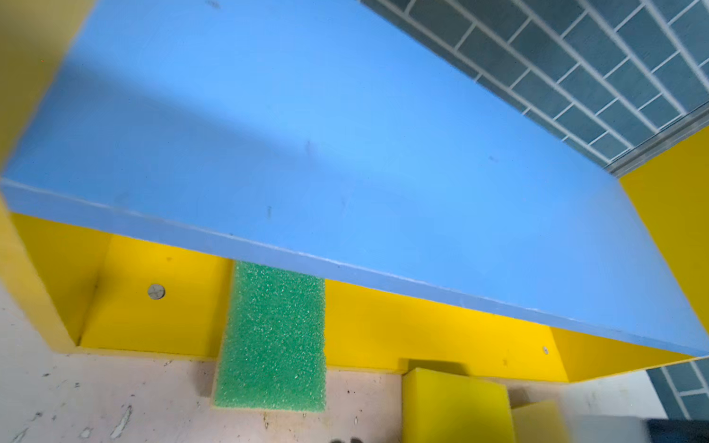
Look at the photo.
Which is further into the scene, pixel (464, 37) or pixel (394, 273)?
pixel (464, 37)
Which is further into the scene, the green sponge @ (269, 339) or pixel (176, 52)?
the green sponge @ (269, 339)
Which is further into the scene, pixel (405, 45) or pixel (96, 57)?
pixel (405, 45)
